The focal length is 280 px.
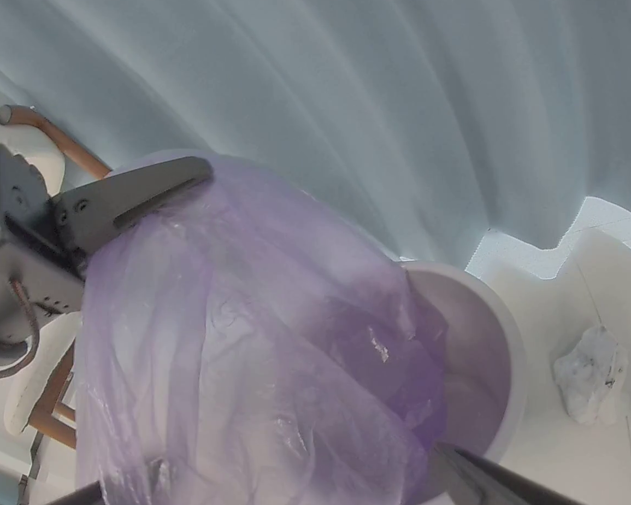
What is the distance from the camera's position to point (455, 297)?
22.5 cm

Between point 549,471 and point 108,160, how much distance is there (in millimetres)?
787

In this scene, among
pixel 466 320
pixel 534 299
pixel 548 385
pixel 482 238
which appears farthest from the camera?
pixel 482 238

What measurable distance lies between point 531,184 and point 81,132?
2.265 ft

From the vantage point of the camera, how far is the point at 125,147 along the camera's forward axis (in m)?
0.419

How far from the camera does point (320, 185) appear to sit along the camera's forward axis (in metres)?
0.456

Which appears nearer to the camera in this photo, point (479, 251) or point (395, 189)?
point (395, 189)

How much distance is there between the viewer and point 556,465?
0.688 feet

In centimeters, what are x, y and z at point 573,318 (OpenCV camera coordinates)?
(38.5, 7.7, 32.3)

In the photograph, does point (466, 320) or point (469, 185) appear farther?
point (469, 185)

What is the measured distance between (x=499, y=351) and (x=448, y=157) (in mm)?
285

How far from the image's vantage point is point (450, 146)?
14.56 inches

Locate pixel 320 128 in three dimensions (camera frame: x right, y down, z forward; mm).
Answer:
(7, -183, 412)

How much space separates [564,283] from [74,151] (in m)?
0.839

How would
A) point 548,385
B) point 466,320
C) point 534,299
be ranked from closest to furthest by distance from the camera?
point 466,320 < point 548,385 < point 534,299

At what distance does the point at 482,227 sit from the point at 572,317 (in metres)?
0.210

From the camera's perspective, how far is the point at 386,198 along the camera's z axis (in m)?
0.427

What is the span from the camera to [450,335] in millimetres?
263

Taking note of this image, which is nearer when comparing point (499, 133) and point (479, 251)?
point (499, 133)

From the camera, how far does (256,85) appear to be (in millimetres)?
371

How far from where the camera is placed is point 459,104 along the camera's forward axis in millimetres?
340

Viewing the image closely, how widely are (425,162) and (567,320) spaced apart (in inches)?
12.29

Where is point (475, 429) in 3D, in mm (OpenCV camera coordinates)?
(184, 190, 251)
